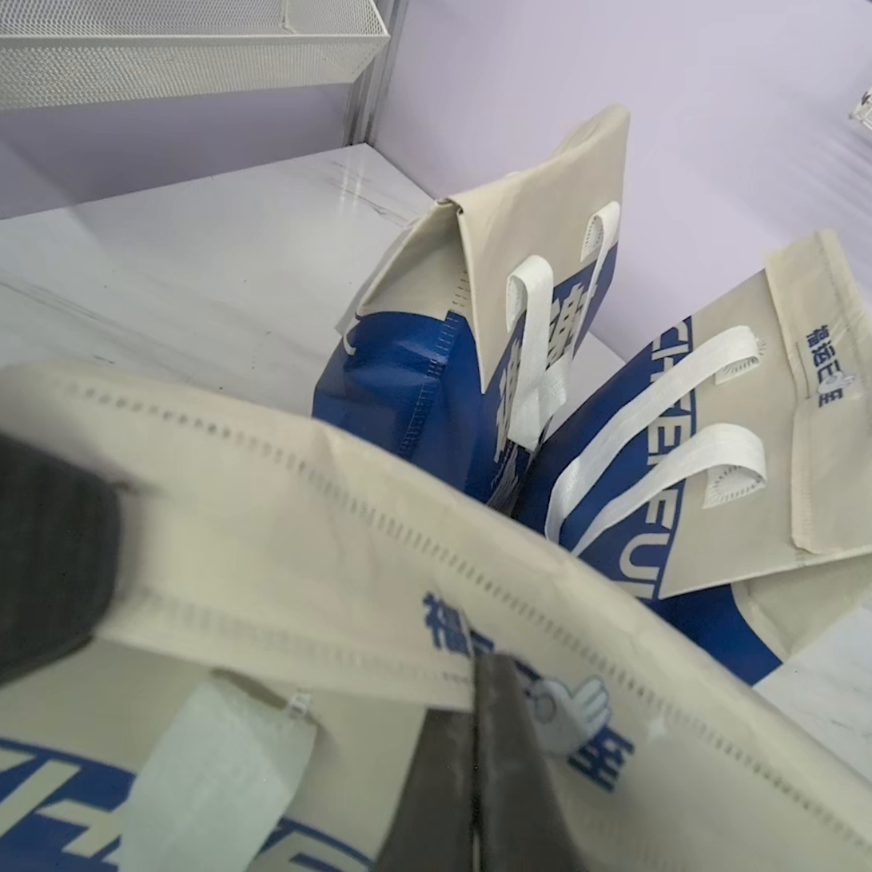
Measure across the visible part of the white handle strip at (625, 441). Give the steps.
True span ≈ 14.4 cm
Opposite edges: (547, 512), (751, 331)
Apparent span = √((751 - 547)² + (512 - 331)²) = 273 px
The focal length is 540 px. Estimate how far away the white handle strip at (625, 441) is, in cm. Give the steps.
Depth = focal length × true span / apparent span = 540 × 14.4 / 273 = 28.5 cm
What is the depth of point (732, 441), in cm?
21.5
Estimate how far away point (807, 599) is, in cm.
18.4
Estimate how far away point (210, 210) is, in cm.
52.9
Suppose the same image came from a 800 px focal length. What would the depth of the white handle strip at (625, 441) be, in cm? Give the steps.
Depth = focal length × true span / apparent span = 800 × 14.4 / 273 = 42.2 cm
